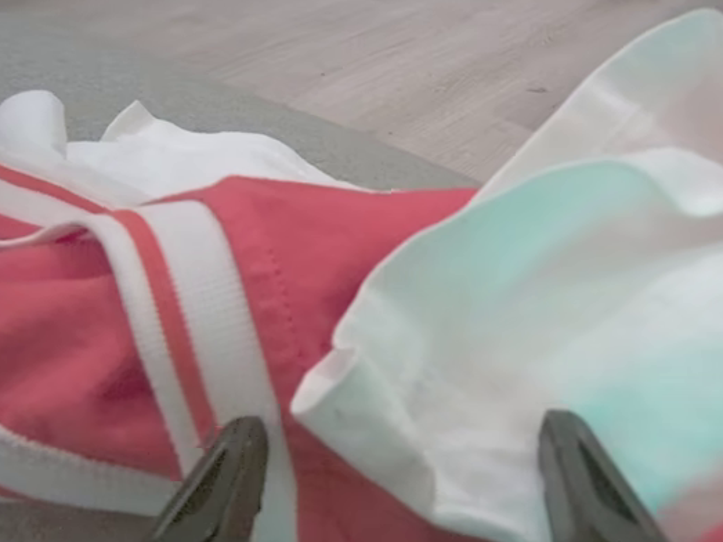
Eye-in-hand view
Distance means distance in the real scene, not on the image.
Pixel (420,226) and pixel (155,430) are 2.2 inches apart.
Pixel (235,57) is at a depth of 52.8 inches.
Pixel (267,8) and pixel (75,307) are 60.7 inches apart.
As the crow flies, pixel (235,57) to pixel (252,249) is 51.3 inches.
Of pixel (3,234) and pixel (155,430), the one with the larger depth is pixel (3,234).
